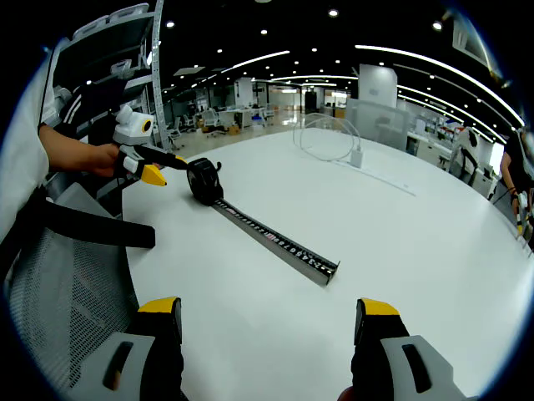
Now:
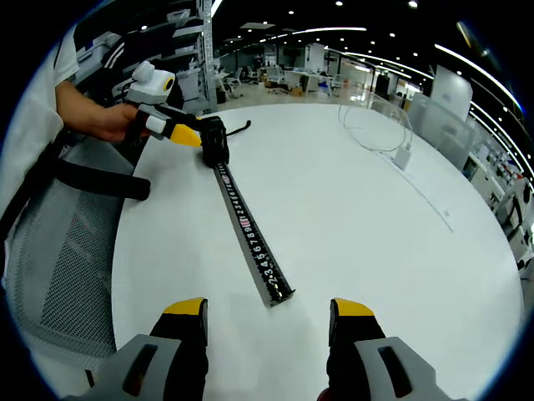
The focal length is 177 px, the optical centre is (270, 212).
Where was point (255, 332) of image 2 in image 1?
[327, 311]
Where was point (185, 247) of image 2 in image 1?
[226, 274]
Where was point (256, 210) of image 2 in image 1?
[271, 227]
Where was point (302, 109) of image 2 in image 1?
[257, 142]
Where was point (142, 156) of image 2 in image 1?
[125, 207]
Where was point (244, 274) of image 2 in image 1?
[292, 274]
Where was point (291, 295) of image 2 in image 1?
[336, 271]
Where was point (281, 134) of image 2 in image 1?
[254, 167]
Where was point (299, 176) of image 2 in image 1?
[288, 195]
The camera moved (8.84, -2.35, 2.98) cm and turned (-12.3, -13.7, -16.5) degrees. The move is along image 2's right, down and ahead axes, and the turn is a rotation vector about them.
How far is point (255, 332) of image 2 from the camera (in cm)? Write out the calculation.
Same point in image 1: (327, 311)
Lens distortion: too large to triangulate
Estimated depth: about 14.0 cm
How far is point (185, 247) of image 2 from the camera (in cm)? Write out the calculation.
Same point in image 1: (226, 274)
Lens distortion: too large to triangulate
Estimated depth: about 19.9 cm
